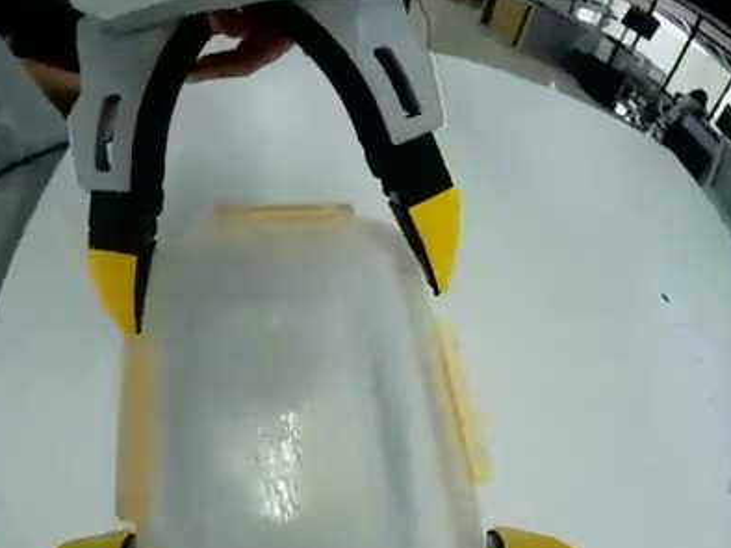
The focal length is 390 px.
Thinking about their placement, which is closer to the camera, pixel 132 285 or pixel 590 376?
pixel 132 285

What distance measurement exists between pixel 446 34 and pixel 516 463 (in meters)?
4.19

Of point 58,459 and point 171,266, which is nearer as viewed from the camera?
point 58,459

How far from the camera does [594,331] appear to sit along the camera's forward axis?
27.2cm

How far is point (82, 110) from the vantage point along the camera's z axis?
0.10 m

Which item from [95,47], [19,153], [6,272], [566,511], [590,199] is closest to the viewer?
[95,47]

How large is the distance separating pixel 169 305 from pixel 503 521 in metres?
0.22

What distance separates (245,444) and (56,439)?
10.4cm

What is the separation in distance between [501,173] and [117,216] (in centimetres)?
34.7

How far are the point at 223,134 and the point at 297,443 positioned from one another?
0.881ft

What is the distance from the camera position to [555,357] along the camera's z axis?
0.803 ft

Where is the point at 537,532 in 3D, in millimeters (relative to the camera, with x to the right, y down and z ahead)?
(102, 134, 168)

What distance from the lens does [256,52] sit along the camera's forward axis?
0.14m

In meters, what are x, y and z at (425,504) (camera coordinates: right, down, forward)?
(0.034, 0.112, 0.170)

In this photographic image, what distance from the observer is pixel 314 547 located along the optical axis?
0.482 ft

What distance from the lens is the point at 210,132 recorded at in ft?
1.04

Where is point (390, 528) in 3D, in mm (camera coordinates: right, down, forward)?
(16, 119, 159)

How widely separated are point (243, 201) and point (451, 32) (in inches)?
167.75

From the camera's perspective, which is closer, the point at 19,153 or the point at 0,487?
the point at 0,487

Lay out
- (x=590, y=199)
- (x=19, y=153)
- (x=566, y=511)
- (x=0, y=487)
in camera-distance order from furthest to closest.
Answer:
(x=590, y=199) > (x=19, y=153) > (x=566, y=511) > (x=0, y=487)

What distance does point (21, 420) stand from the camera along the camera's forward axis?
0.457 ft

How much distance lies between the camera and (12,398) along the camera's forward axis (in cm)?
14.5

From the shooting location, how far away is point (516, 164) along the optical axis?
15.63 inches
